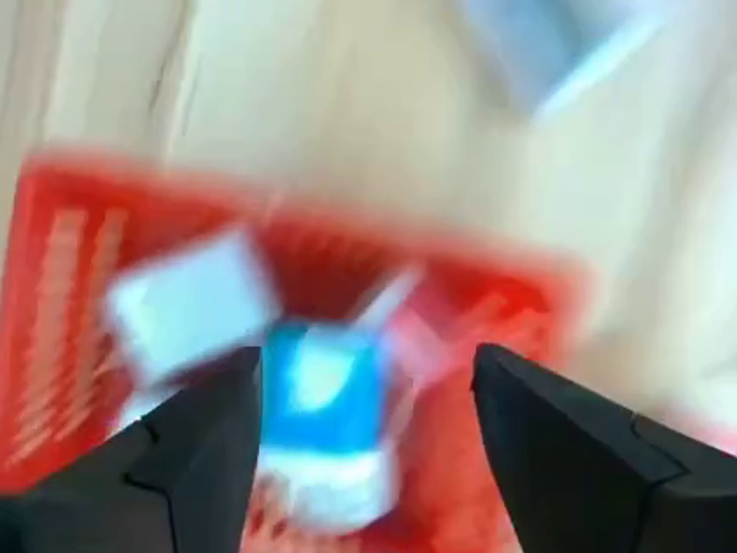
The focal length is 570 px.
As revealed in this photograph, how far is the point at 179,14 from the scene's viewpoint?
196 millimetres

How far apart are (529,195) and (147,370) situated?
0.488 ft

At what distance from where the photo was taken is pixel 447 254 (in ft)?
0.692

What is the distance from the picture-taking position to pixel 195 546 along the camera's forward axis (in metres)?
0.065

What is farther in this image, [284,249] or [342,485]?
[284,249]

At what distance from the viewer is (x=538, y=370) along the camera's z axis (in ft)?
0.308

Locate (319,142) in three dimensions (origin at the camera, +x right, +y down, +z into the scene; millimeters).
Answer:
(-18, -48, 205)

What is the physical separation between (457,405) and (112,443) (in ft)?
0.483

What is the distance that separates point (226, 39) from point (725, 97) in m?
0.178

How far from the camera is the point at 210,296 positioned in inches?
7.26

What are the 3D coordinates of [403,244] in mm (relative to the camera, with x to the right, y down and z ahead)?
(12, -12, 210)

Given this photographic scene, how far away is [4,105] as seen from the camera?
198mm

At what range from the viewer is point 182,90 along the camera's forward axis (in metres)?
0.200

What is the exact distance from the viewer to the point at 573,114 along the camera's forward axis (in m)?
0.209

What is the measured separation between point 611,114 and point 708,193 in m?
0.046

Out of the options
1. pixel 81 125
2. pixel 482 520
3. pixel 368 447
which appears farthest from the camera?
pixel 81 125

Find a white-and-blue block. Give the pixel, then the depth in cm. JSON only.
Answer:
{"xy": [326, 396], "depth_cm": 15.3}

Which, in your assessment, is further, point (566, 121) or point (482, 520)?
point (566, 121)
